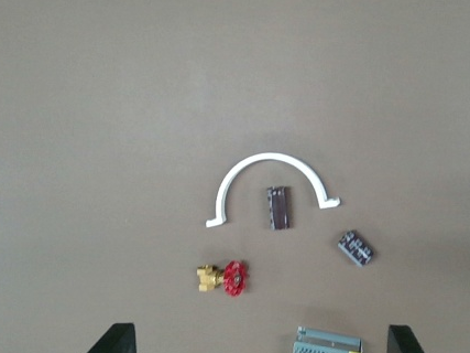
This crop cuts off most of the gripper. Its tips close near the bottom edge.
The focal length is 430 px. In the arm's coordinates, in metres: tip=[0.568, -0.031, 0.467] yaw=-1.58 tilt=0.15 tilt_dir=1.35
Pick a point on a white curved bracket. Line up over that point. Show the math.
White curved bracket: at (325, 202)
Where the gripper would land: (330, 211)
Offset right in the image: about -0.005 m
Offset up in the image: about 0.015 m
Image right, in the arm's axes = (cos(yaw), sin(yaw)) = (cos(-1.58), sin(-1.58)) = (-0.009, -1.000)
Image up, in the arm's axes = (-sin(yaw), cos(yaw)) = (1.000, -0.009)
Move = offset right * image right + offset up * image up = -0.005 * (-0.009, -1.000) + 0.015 * (1.000, -0.009) = (0.015, 0.005) m
New position = tip + move = (0.568, -0.031) + (0.015, 0.005) = (0.583, -0.026) m
Distance to move = sqrt(0.015^2 + 0.005^2) = 0.016 m
Lined up before moving (within 0.02 m)? 0.016 < 0.02, so yes
